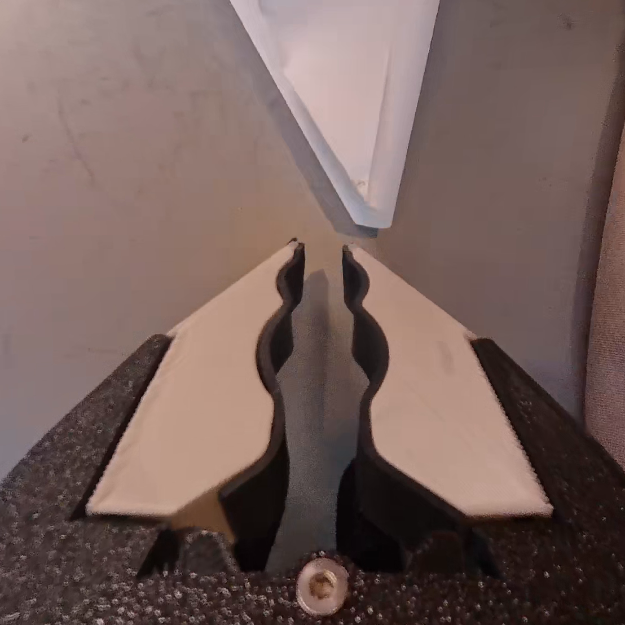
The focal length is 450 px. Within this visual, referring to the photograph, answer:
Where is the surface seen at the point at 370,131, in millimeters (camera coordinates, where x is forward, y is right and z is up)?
(164, 22, 67)

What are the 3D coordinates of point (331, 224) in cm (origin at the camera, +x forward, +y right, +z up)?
(17.4, 0.8, 3.4)

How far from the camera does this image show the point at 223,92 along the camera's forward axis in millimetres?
167

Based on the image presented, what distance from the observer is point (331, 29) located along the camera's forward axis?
169 mm

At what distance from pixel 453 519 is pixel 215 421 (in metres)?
0.041

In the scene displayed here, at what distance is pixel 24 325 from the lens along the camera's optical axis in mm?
143

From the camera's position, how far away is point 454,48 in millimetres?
198

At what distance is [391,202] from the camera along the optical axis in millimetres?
170

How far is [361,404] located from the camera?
0.169 meters

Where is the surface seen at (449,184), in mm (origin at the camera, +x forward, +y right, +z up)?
(190, 59, 55)

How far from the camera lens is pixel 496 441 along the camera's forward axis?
0.074 m

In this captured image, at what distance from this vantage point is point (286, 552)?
157 millimetres

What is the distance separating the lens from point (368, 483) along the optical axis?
7.6 cm
